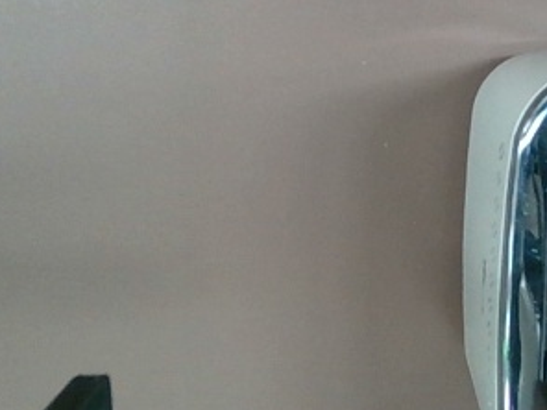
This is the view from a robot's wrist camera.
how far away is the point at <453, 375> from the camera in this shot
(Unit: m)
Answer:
0.527 m.
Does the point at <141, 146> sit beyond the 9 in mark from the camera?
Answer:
yes
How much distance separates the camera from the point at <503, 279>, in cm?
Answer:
Approximately 32.9 cm.
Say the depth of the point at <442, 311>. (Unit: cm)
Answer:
Maybe 51.7 cm.
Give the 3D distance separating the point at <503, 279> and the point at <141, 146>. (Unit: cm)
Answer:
About 28.6 cm, straight-line.
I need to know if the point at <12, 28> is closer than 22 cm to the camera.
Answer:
no
